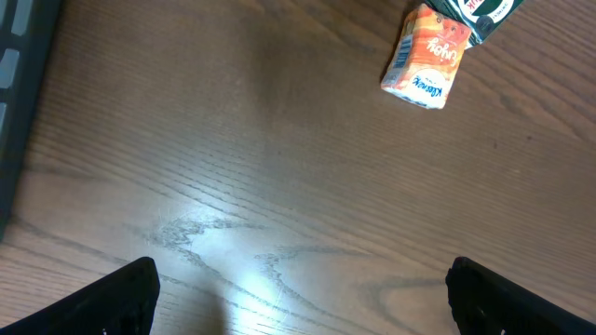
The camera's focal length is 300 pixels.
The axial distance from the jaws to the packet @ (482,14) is 216 millimetres.
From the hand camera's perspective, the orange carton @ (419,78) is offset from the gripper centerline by 29 millimetres up.
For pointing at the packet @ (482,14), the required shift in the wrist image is up.
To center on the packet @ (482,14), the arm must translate right.
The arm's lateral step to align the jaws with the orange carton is 100 millimetres to the right.
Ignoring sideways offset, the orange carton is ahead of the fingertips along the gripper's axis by 188 millimetres.
